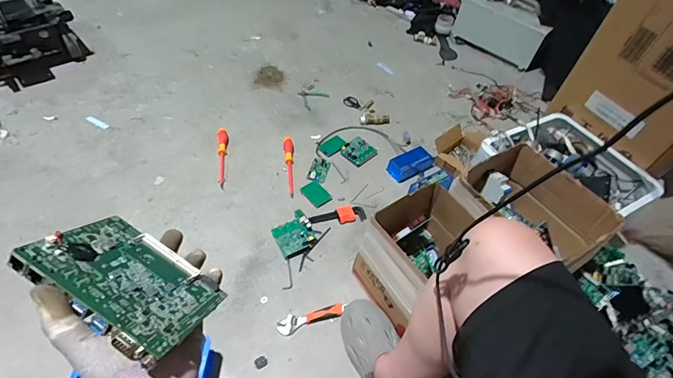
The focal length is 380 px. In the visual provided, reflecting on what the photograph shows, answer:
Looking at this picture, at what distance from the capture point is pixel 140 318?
30.9 cm

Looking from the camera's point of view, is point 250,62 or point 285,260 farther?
point 250,62

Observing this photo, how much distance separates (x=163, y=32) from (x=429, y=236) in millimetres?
1473

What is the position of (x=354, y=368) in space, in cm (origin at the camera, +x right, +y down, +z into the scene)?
(4.1, 41.7, 87.9)

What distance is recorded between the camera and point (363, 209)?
1.161 metres

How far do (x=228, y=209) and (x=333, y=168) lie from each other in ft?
1.190

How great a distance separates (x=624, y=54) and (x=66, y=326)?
1.235 meters

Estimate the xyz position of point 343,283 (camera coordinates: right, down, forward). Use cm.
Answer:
(2.1, 25.8, 102.9)

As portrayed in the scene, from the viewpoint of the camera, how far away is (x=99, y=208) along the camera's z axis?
1074 millimetres

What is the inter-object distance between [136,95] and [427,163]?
1.099 metres

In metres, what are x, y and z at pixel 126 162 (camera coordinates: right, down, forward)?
(-0.675, -0.086, 1.221)

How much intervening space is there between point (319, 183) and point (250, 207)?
0.234m

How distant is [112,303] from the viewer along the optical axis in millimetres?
306

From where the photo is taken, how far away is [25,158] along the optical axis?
1175mm

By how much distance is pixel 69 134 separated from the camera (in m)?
1.257

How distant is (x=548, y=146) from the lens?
3.892ft

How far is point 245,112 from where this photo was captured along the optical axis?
1.392m

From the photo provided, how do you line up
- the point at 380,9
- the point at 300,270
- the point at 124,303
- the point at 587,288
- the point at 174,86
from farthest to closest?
the point at 380,9
the point at 174,86
the point at 300,270
the point at 587,288
the point at 124,303

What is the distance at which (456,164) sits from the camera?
123.8 centimetres

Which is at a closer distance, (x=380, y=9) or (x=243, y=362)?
(x=243, y=362)

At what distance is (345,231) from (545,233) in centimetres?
52.6

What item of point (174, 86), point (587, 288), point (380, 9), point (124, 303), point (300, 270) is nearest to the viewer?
point (124, 303)

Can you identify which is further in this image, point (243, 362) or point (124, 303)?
point (243, 362)
